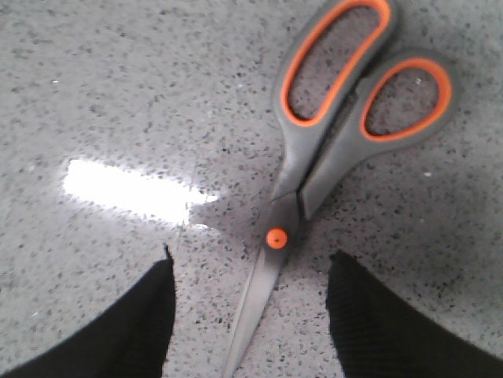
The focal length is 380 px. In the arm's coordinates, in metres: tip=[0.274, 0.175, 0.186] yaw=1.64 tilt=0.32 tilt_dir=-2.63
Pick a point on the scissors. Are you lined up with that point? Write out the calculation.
Scissors: pixel (306, 179)
Going straight down, the gripper lands at: (274, 236)
Offset right in the image ~ 0.015 m
Offset up in the image ~ 0.027 m
Image right, in the arm's axes = (cos(yaw), sin(yaw)) = (cos(1.64), sin(1.64)) = (-0.069, 0.998)
Image up, in the arm's axes = (-sin(yaw), cos(yaw)) = (-0.998, -0.069)
Move = offset right * image right + offset up * image up = 0.015 * (-0.069, 0.998) + 0.027 * (-0.998, -0.069) = (-0.028, 0.013) m
Target = tip + move = (0.274, 0.175) + (-0.028, 0.013) = (0.246, 0.188) m
Distance to move = sqrt((-0.028)**2 + 0.013**2) = 0.031 m
Lined up (within 0.02 m)? 0.031 >= 0.02, so no
